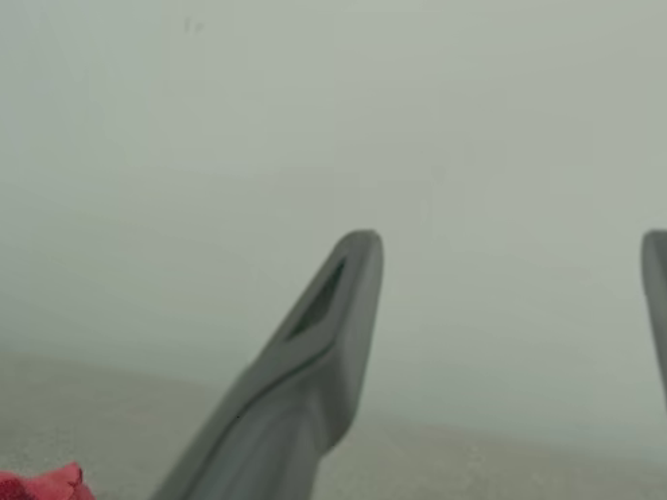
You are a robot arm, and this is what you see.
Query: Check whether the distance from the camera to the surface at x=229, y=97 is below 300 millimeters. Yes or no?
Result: No
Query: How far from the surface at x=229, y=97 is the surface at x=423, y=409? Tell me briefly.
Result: 353 millimeters or so.
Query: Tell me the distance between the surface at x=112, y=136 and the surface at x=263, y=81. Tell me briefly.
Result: The distance is about 171 millimeters.
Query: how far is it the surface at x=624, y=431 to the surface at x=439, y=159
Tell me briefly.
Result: About 318 millimeters.
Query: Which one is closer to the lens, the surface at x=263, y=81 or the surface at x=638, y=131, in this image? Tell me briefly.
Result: Should be the surface at x=638, y=131.
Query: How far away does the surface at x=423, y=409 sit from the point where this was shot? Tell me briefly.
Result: Estimated at 664 millimeters.
